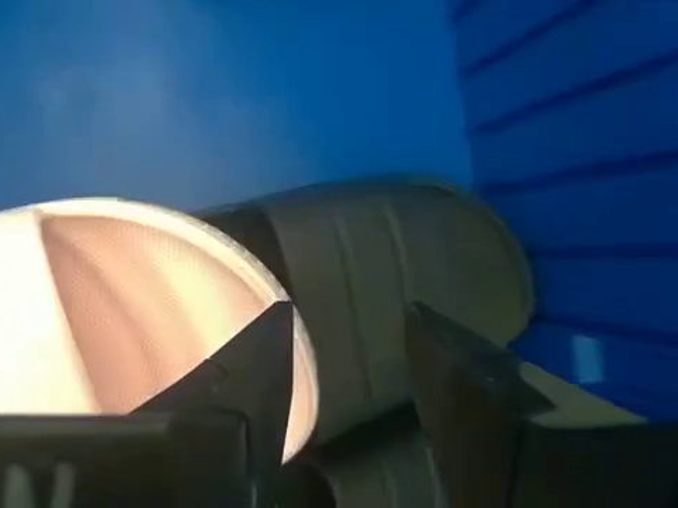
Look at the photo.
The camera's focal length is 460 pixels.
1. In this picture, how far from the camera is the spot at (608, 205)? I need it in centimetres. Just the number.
16.7
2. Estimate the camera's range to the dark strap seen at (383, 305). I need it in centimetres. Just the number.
16.2
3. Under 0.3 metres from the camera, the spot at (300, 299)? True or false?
true
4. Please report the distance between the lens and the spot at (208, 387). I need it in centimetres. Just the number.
6.5
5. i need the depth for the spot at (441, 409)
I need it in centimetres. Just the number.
8.6
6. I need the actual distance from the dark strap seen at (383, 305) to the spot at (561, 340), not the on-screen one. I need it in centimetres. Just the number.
8.3
